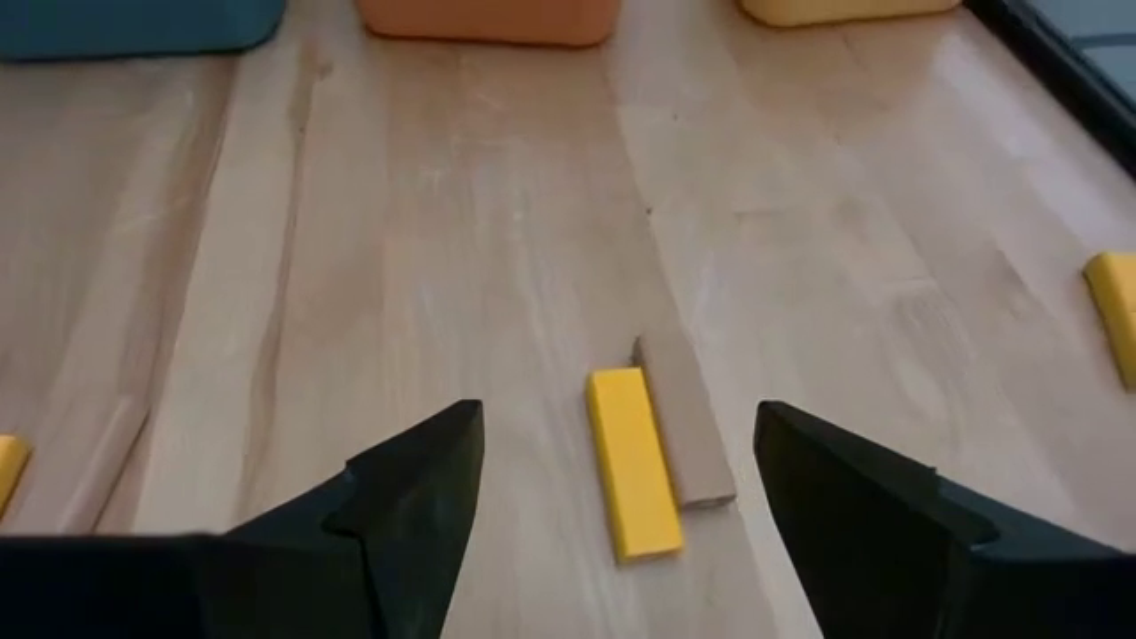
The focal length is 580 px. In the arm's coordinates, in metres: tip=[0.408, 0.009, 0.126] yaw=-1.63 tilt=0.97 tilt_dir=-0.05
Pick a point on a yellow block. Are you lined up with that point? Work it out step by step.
Yellow block: pixel (632, 467)
Where the gripper would land if lowered vertically: (604, 572)
Error right in the image ≈ 0.012 m
Error up in the image ≈ 0.035 m
Image right, in the arm's axes = (cos(yaw), sin(yaw)) = (cos(-1.63), sin(-1.63)) = (-0.059, -0.998)
Image up, in the arm's axes = (-sin(yaw), cos(yaw)) = (0.998, -0.059)
Move = error right × image right + error up × image up = 0.012 × (-0.059, -0.998) + 0.035 × (0.998, -0.059) = (0.034, -0.014) m
Target = tip + move = (0.408, 0.009) + (0.034, -0.014) = (0.442, -0.005) m
Distance to move = √(0.034² + (-0.014)²) = 0.037 m
Lined up (within 0.02 m)? 0.037 ≥ 0.02, so no
